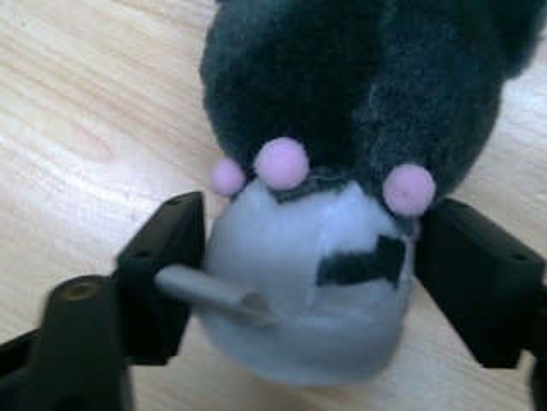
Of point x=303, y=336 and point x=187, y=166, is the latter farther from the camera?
yes

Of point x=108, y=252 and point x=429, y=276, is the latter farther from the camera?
no

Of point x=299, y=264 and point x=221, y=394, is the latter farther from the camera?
yes

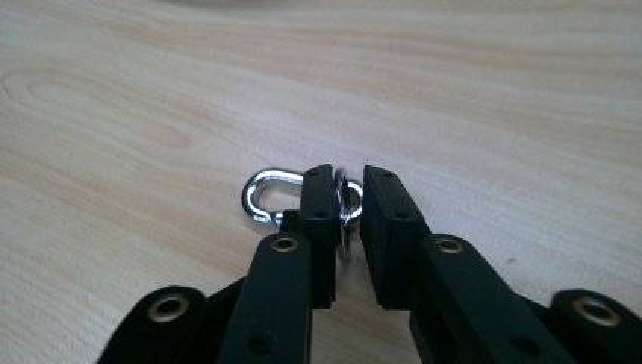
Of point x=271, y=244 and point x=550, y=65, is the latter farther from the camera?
yes

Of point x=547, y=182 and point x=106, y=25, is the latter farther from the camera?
yes

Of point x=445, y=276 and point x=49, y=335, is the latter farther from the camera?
yes

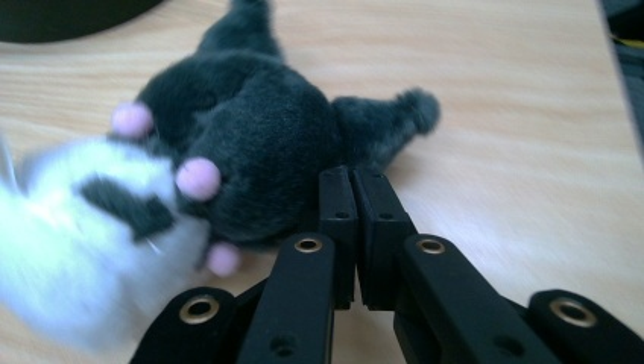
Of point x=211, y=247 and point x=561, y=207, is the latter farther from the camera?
yes

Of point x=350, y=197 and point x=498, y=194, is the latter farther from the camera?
yes

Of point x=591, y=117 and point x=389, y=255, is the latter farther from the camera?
no

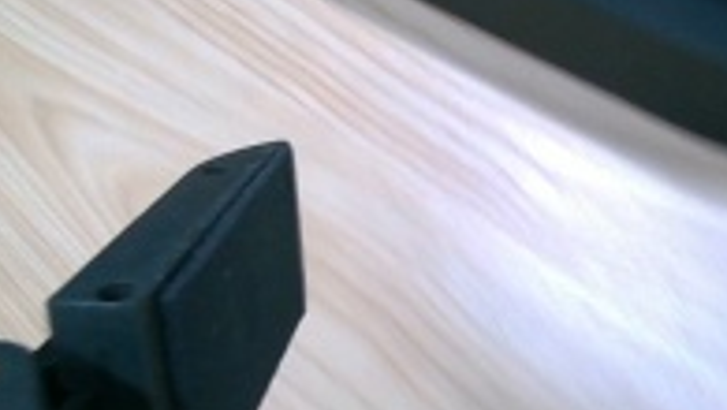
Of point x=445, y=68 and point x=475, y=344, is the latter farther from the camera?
no

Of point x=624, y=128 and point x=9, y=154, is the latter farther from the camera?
yes

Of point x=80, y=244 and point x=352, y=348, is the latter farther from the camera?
no

